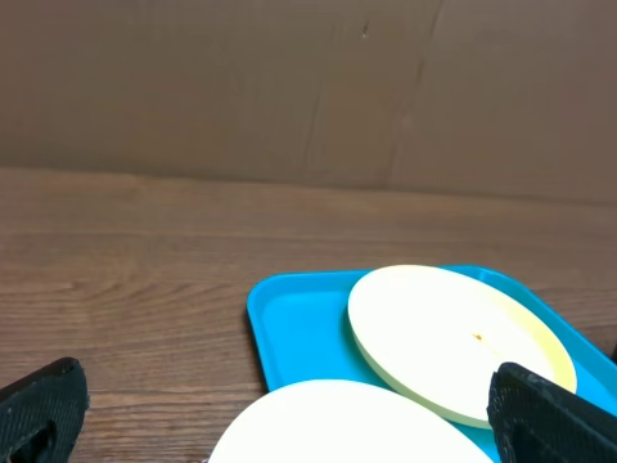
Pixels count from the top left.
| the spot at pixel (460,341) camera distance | 37.8 centimeters |
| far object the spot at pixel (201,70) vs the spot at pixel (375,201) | the spot at pixel (375,201) |
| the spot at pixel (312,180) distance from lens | 64.7 centimeters |
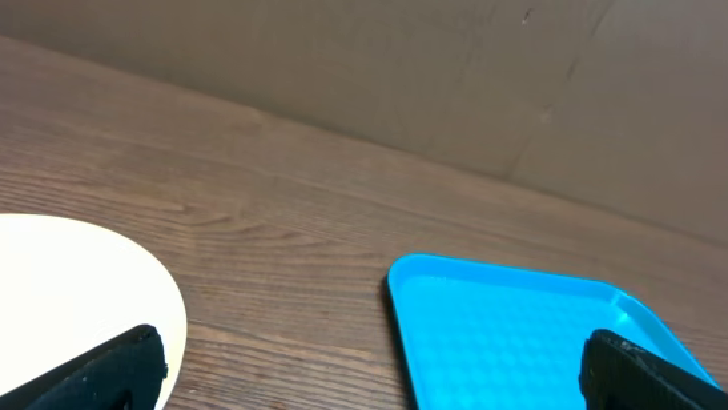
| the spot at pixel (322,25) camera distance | 53.7 centimeters |
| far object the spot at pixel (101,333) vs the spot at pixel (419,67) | the spot at pixel (419,67) |
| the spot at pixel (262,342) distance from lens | 29.0 centimeters |
